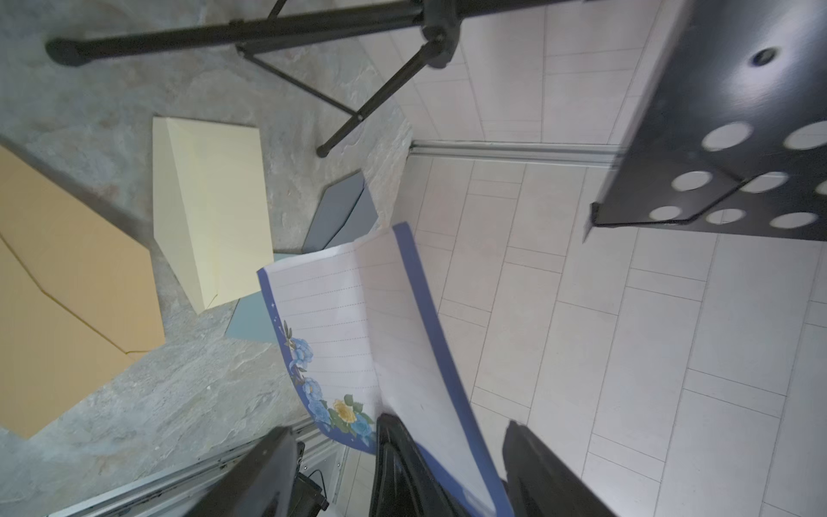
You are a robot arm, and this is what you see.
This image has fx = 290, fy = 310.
Q: Project the fingertip-to-envelope @ (x=82, y=324) vector onto the approach axis: how long is it? I need it in cm.
A: 17.5 cm.
Q: To center the gripper on the envelope @ (x=82, y=324), go left or right?
A: Left.
